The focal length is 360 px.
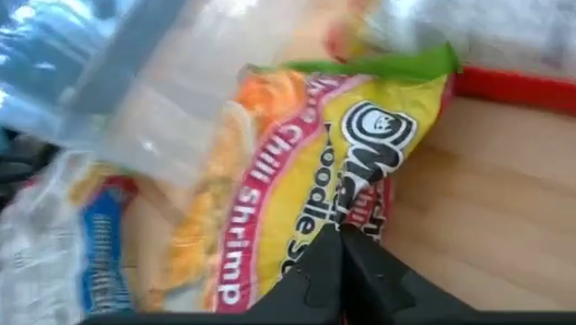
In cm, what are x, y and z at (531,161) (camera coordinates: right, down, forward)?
(8.3, 0.0, 11.5)

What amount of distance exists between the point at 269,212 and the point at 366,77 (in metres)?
0.064

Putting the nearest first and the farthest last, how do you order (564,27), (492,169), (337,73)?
(564,27)
(492,169)
(337,73)

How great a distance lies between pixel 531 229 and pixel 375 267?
0.066 meters

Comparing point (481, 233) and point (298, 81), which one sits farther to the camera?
point (298, 81)

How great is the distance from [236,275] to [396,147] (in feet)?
0.224

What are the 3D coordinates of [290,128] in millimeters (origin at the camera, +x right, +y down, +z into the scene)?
(1, -13, 135)

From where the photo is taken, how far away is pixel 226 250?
0.124 m

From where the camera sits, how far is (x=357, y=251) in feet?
0.274

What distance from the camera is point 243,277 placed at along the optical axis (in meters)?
0.118

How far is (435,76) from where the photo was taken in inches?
4.94

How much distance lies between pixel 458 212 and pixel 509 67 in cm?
5.2

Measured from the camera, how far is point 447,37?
12.0cm

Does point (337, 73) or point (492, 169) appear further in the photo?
point (337, 73)

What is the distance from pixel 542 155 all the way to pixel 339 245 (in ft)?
0.265

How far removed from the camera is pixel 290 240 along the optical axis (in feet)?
0.387

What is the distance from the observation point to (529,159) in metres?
0.115

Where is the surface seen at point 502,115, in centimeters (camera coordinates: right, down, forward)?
(8.0, -1.8, 12.8)

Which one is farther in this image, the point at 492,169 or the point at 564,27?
the point at 492,169

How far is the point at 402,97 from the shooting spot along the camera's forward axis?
0.418 feet

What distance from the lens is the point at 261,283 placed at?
0.116 m

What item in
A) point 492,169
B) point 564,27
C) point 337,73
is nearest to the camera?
point 564,27
